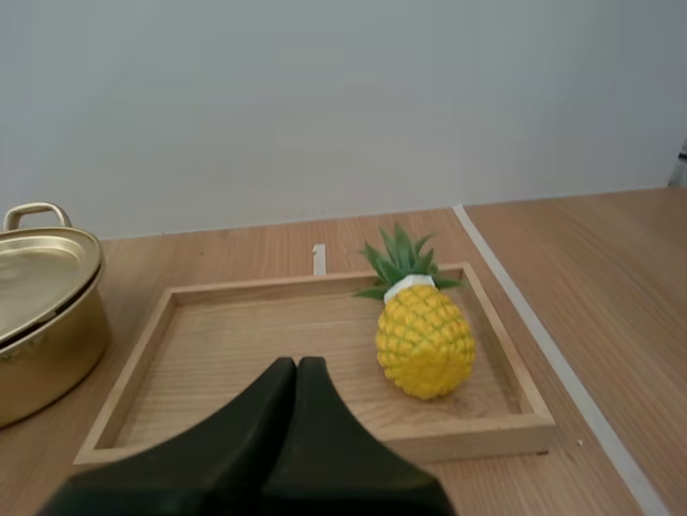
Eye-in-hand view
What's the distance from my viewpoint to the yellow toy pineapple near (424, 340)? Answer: 229 mm
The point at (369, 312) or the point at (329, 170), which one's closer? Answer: The point at (369, 312)
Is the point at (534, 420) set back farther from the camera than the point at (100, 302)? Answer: No
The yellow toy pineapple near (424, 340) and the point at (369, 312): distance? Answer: 107 mm
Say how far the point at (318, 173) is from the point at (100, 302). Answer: 251 mm
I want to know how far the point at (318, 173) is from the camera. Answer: 465 mm
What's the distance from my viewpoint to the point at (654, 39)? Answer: 401 mm
